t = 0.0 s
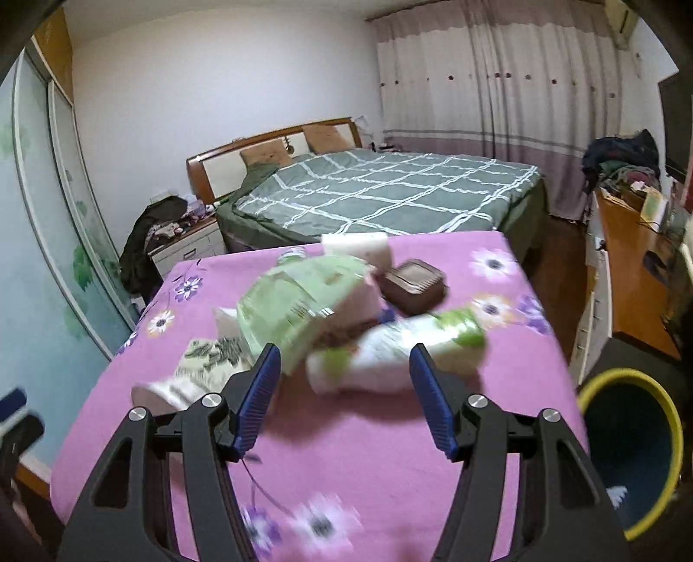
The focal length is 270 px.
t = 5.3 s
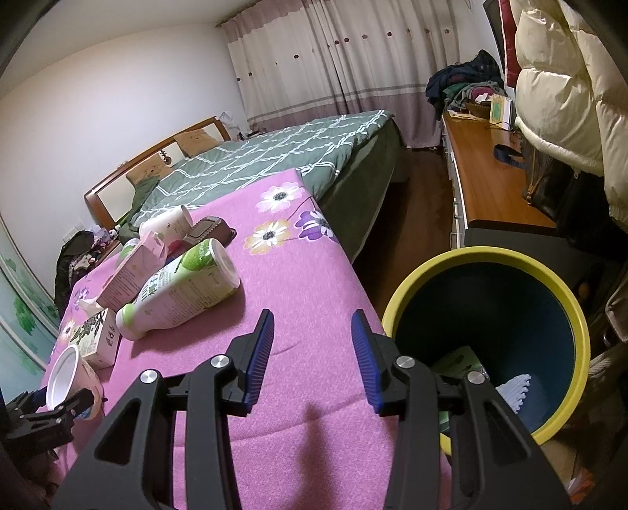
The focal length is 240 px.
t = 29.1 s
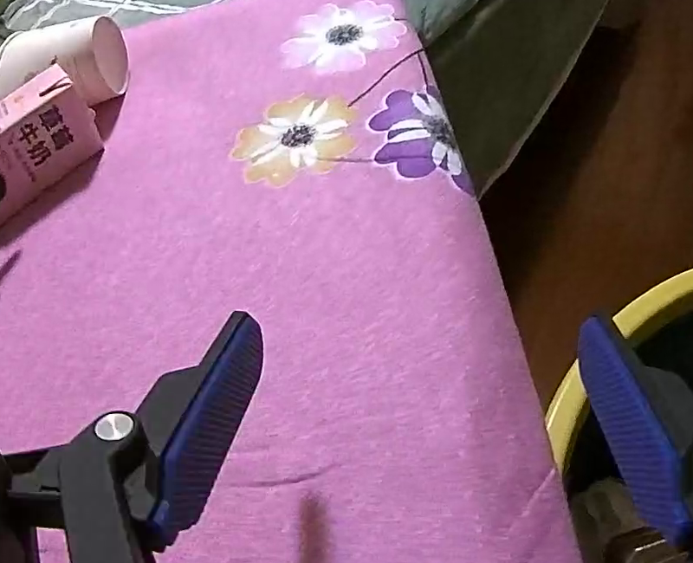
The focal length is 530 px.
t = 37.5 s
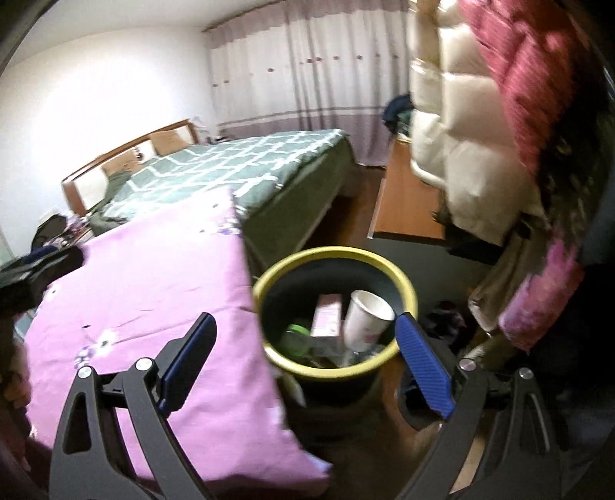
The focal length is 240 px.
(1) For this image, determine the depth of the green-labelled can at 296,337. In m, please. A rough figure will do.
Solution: Roughly 0.4m.
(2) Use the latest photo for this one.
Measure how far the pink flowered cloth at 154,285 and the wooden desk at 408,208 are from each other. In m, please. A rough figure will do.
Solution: Roughly 0.7m.
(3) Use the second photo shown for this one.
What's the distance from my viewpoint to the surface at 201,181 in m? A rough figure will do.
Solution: Roughly 1.6m.
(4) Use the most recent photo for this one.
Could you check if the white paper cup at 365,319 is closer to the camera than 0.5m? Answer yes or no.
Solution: Yes.
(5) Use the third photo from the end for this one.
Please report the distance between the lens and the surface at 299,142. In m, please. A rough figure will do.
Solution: Roughly 1.5m.
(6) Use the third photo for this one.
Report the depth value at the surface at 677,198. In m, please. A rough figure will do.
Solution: Roughly 1.1m.
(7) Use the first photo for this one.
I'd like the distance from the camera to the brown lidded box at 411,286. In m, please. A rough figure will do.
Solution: Roughly 0.3m.
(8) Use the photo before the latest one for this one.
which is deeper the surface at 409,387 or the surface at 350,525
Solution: The surface at 409,387.
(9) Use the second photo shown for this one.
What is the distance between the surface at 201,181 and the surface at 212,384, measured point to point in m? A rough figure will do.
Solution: Roughly 1.8m.
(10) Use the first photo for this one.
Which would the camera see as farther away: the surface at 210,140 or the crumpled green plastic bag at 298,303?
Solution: The surface at 210,140.
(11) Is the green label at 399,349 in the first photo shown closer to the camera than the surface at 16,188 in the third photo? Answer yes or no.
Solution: Yes.
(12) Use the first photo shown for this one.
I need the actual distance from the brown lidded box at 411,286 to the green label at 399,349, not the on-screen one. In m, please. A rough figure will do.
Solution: Roughly 0.1m.
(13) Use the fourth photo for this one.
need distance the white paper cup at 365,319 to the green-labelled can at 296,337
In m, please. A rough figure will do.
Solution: Roughly 0.1m.
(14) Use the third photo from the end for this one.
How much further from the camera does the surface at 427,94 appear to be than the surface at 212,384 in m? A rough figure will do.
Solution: Roughly 1.5m.
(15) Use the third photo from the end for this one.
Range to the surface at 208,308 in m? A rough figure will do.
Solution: Roughly 0.2m.
